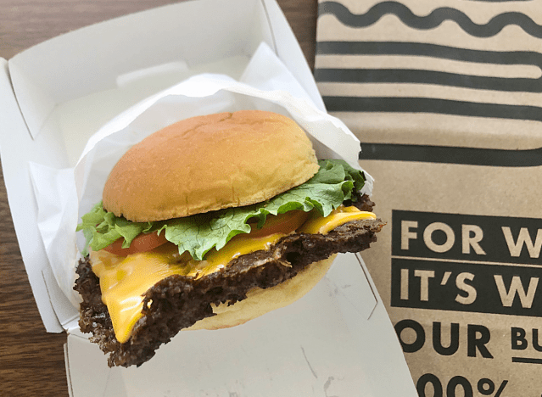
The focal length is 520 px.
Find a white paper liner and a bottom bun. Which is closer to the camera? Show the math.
White paper liner: at (160, 114), depth: about 26.9 cm
Bottom bun: at (266, 299), depth: about 23.1 cm
Compare the depths: 23.1 < 26.9
Closer to the camera: bottom bun
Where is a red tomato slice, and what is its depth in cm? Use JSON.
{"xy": [137, 244], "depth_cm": 22.7}
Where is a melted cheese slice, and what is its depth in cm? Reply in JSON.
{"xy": [169, 262], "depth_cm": 22.5}
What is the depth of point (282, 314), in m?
0.275
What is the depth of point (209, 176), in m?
0.222
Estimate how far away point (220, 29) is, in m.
0.298
